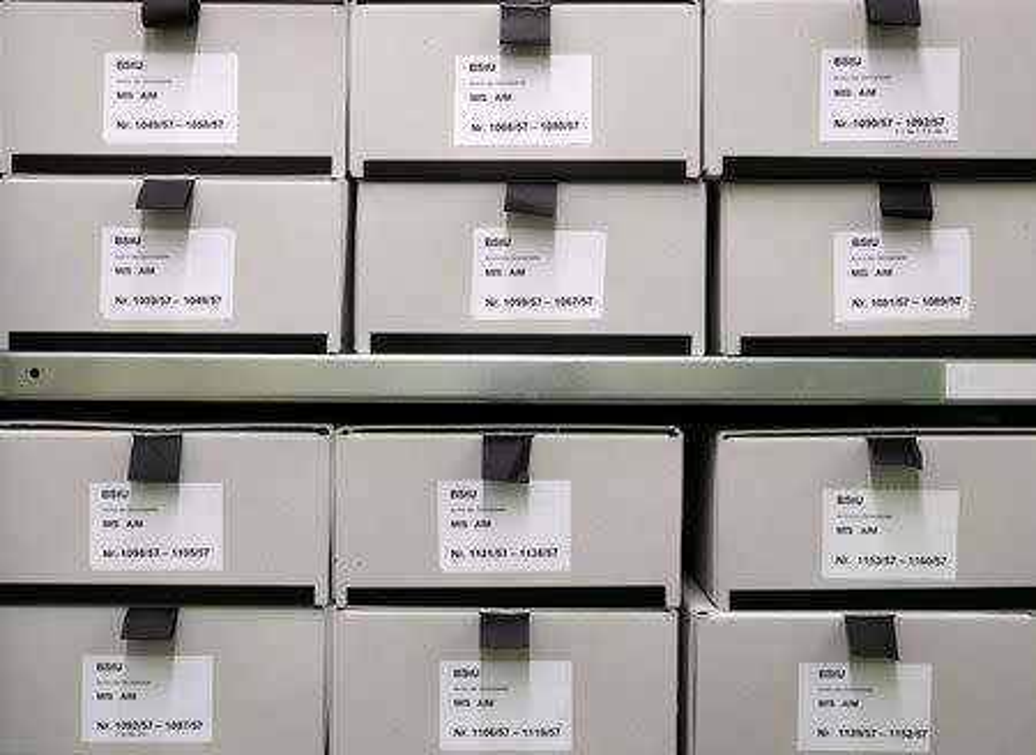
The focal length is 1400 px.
Can you tell how far the black tape strip at (530, 344) is from the camera? I need it in inches.
43.3 in.
How far is the archive box at (530, 265) located from the black tape strip at (530, 344)? I need it in inches.
2.4 in.
What's the range from the camera to the archive box at (530, 265)? I need it in inches.
43.2 in.
Estimate depth: the white paper label at (889, 95). I need it in inches.
43.0 in.
i need the depth for the nr. 1087/57 label at (146, 698)
I need it in inches.
43.1 in.
Report the depth value at point (896, 622). I need it in inches.
42.9 in.
please estimate depth for point (58, 120)
I need it in inches.
43.3 in.
depth of point (323, 146)
I need it in inches.
43.2 in.
